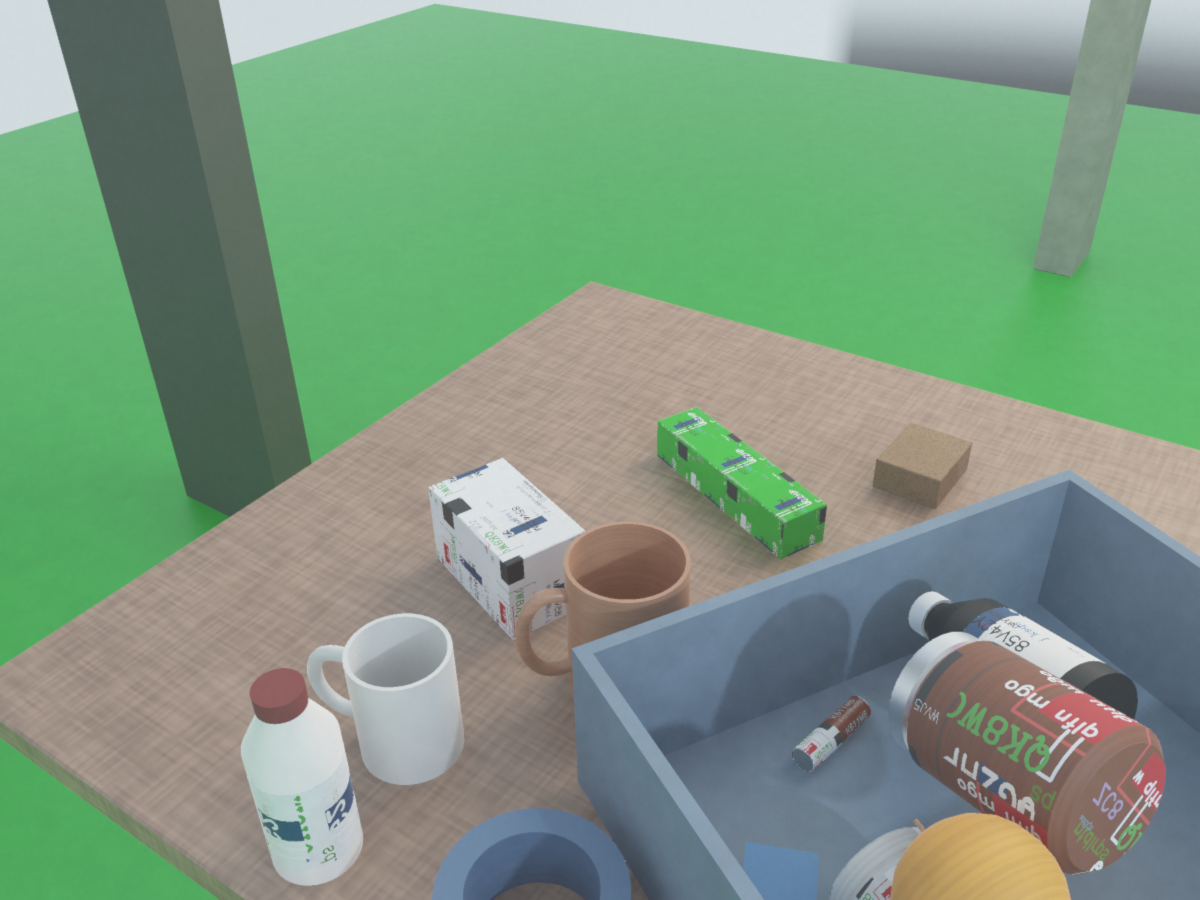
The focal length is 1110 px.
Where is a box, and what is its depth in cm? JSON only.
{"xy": [502, 540], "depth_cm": 82.7}
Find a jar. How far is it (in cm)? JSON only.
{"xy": [1029, 748], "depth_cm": 53.7}
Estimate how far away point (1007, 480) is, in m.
1.00
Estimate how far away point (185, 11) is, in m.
1.68
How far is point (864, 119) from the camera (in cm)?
438.5
